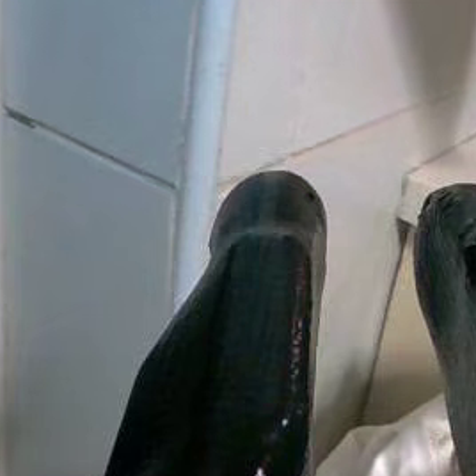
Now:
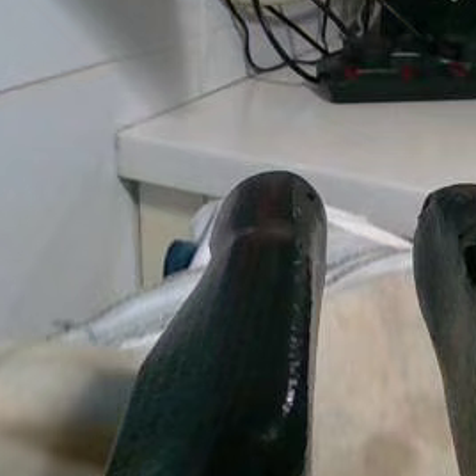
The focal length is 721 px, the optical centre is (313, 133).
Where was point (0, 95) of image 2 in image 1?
[344, 137]
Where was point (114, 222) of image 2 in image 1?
[382, 262]
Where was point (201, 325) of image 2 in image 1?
on the gripper
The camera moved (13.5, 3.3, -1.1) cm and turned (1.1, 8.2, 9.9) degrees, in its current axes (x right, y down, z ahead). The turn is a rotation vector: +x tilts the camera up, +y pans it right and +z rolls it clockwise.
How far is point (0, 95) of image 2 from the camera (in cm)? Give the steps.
In image 1: (344, 137)
Lens distortion: small
Corrected for the turn = (344, 137) rotated by (-1.1, -8.2, -9.9) degrees = (242, 154)
Shift in x = 242 - 0 = 242 px
Pixels from centre = 242 - 313 = -71 px
Depth = (focal length * move right - pixels from centre * move ahead) / shift = (721 * 13.5 - (-71) * (-1.1)) / 242 = (9733.5 - 78.1) / 242 = 9655.4 / 242 = 39.9 cm
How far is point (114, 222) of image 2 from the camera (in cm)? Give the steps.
In image 1: (382, 262)
Lens distortion: small
Corrected for the turn = (382, 262) rotated by (-1.1, -8.2, -9.9) degrees = (301, 271)
Shift in x = 301 - 114 = 187 px
Pixels from centre = 301 - 313 = -12 px
Depth = (focal length * move right - pixels from centre * move ahead) / shift = (721 * 13.5 - (-12) * (-1.1)) / 187 = (9733.5 - 13.2) / 187 = 9720.3 / 187 = 52.0 cm
